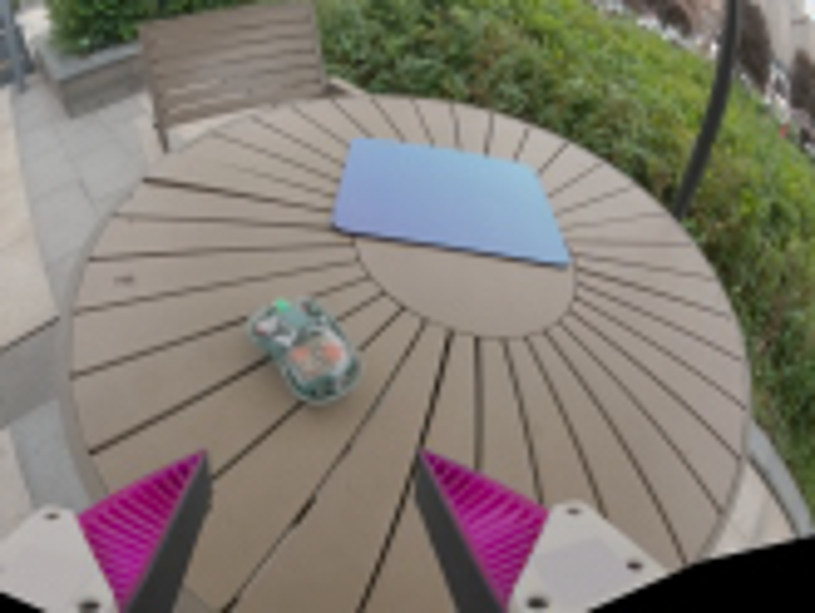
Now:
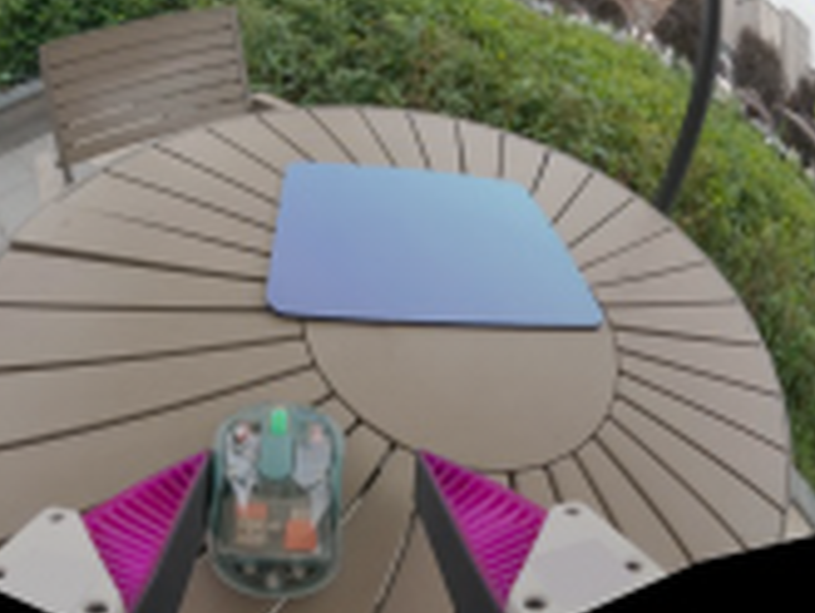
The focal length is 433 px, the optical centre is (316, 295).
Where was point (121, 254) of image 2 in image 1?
[231, 190]
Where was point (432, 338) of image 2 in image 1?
[437, 255]
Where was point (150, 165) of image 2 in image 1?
[248, 131]
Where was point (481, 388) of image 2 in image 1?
[465, 287]
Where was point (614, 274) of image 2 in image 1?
[592, 236]
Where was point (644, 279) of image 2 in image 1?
[620, 244]
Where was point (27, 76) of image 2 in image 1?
[106, 44]
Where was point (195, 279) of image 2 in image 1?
[284, 208]
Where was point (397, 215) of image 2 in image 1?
[427, 179]
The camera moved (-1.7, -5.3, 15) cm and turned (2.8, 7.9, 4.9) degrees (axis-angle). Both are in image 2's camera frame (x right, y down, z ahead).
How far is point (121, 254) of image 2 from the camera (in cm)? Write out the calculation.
In image 1: (231, 190)
Lens distortion: too large to triangulate
Depth ≈ 31.4 cm
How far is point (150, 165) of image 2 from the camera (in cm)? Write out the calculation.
In image 1: (248, 131)
Lens distortion: too large to triangulate
Depth ≈ 42.5 cm
